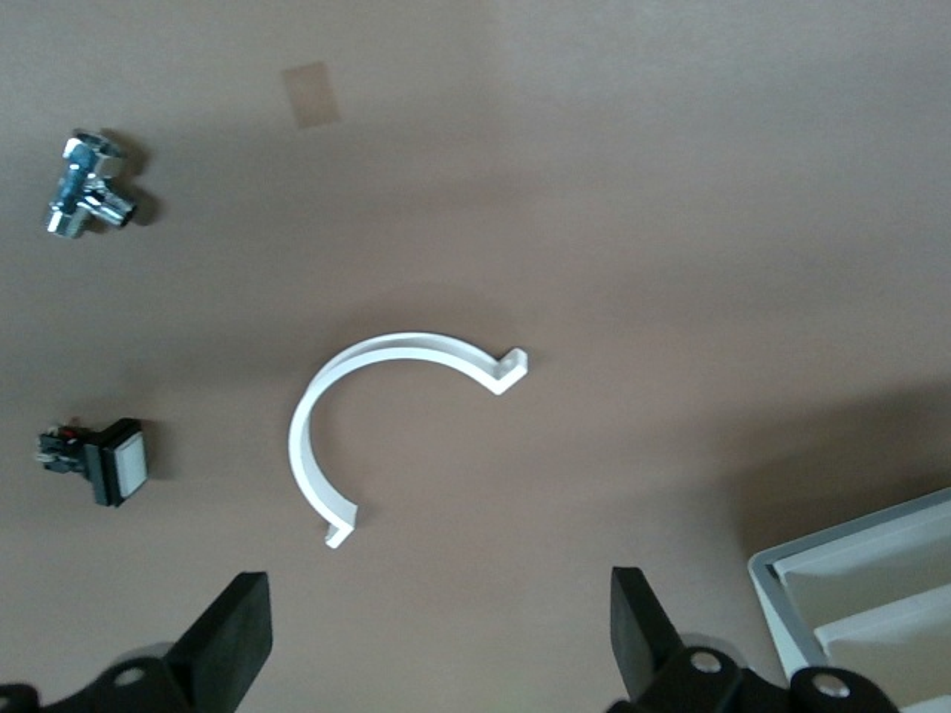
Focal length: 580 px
Input: How much approach distance remains between the fingertips and the metal fitting, in millimeters?
Output: 149 mm
Input: Left or right: which way must the jaws travel to line up with the small white-faced switch?
Output: left
Input: Vertically, in the tool's frame, how far is it from the tool tip's line to the metal fitting, in millimeters?
Output: up 144 mm
Input: Compute the lateral displacement of the metal fitting from the center of the fingertips. Report lengths in millimeters.
Output: left 197 mm
Input: Would a 450 mm advance of the TCP along its approach vector fall short of the small white-faced switch?
Output: no
